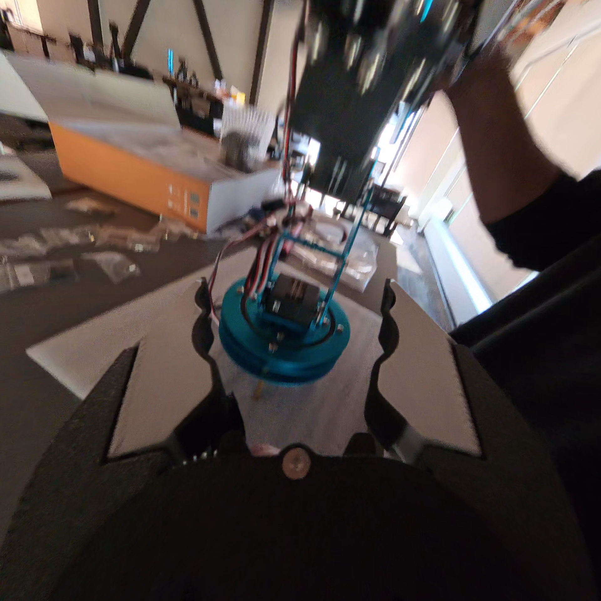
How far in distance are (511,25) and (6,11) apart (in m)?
8.271

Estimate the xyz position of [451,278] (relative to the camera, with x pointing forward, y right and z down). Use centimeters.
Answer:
(315.8, 188.7, -27.2)

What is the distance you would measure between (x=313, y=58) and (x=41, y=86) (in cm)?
89.3

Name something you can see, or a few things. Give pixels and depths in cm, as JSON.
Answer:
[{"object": "orange box", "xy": [130, 172], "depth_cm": 41.1}]

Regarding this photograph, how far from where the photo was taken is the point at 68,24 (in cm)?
487.1

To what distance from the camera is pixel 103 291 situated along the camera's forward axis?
28.1cm

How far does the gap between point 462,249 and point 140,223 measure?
3.913 m

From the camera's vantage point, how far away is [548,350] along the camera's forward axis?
224 millimetres

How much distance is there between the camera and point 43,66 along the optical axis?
0.595 m

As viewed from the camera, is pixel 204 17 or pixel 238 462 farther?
pixel 204 17

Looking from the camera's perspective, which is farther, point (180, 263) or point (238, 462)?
point (180, 263)

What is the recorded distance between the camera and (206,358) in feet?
0.272

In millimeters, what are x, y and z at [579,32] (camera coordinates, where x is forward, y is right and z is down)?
(2734, 3022, -2903)

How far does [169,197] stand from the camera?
417 millimetres

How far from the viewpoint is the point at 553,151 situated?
241.1 cm

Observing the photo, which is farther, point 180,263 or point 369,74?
point 180,263

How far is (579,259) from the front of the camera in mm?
252

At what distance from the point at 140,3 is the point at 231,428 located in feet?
25.655
